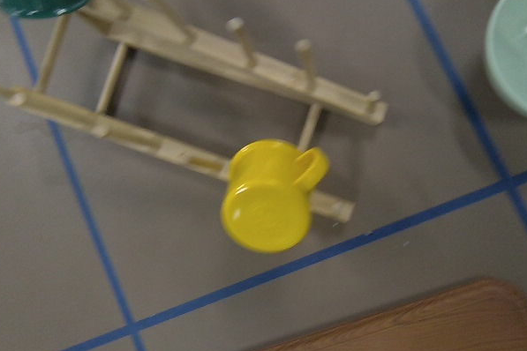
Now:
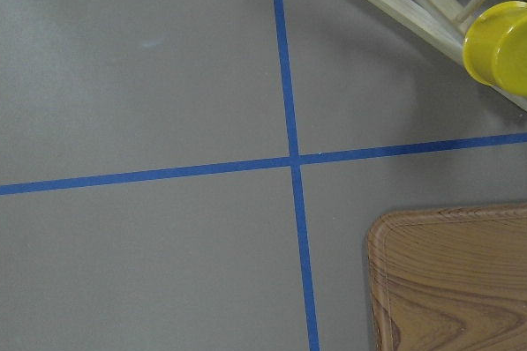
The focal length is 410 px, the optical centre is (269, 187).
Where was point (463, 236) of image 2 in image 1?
out of view
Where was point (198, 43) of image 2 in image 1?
[18, 238]
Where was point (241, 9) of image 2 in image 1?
[47, 193]
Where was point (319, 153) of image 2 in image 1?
[153, 314]
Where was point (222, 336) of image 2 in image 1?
out of view
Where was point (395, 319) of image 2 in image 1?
out of view
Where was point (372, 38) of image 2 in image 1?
[173, 186]
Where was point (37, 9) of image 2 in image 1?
out of view
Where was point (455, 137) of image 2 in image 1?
[277, 264]
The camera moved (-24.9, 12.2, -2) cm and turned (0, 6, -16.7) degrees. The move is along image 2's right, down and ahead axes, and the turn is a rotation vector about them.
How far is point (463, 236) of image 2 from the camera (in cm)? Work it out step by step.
Same point in image 1: out of view, so can't triangulate
Estimated depth ≈ 40.4 cm
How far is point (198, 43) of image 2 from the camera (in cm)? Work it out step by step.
Same point in image 1: (18, 238)
Lens distortion: small
Without the rotation = (18, 238) rotated by (0, -6, 16.7) degrees = (-49, 155)
Parallax in x = -49 - 198 = -247 px
Pixels from centre = -49 - 269 = -318 px
Depth = (focal length × move right - pixels from centre × move ahead) / parallax = (410 × (-24.9) - (-318) × (-2)) / (-247) = (-10209 - 636) / (-247) = -10845 / (-247) = 43.9 cm
